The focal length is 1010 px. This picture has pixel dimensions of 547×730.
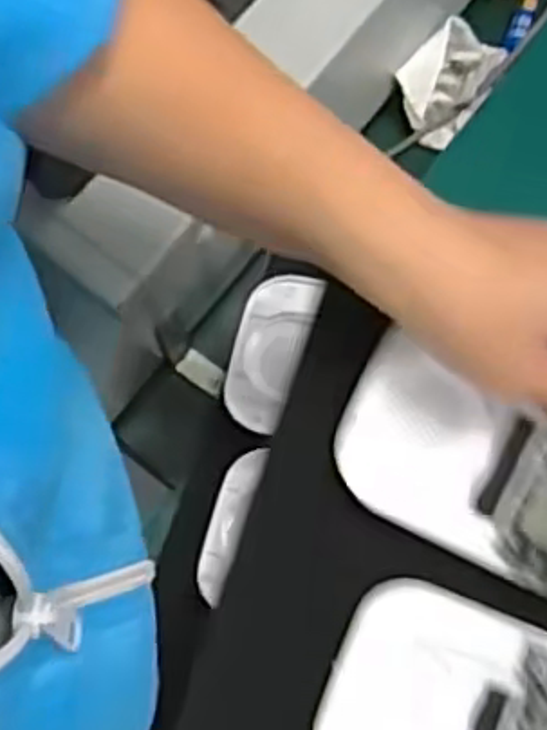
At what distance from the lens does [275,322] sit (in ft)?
1.999

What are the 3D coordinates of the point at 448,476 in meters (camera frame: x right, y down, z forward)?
(0.083, 0.052, 0.473)

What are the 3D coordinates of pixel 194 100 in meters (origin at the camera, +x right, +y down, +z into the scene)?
(-0.027, -0.091, 0.361)

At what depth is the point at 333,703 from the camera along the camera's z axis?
441 mm

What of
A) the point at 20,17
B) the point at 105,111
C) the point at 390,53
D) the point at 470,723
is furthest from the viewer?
the point at 390,53

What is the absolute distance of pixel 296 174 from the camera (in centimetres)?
37.7

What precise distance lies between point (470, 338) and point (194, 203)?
0.404ft

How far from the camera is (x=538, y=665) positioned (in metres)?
0.462

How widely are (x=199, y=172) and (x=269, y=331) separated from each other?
0.236 metres

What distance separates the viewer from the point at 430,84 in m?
0.715

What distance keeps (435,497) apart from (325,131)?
0.590ft

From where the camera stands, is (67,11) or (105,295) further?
(105,295)

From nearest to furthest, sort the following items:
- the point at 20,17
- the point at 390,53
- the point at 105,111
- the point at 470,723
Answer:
the point at 20,17, the point at 105,111, the point at 470,723, the point at 390,53

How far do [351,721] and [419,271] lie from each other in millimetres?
202

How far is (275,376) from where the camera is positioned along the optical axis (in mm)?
595

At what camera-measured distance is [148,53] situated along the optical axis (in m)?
0.352

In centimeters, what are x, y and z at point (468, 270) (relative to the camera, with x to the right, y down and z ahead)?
(7.6, -3.6, 39.7)

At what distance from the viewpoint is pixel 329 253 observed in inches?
15.53

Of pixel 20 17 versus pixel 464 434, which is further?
pixel 464 434

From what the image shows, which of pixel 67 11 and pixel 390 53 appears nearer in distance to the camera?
pixel 67 11

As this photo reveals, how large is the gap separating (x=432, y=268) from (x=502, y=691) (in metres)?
0.207

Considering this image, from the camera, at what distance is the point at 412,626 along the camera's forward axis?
1.484ft
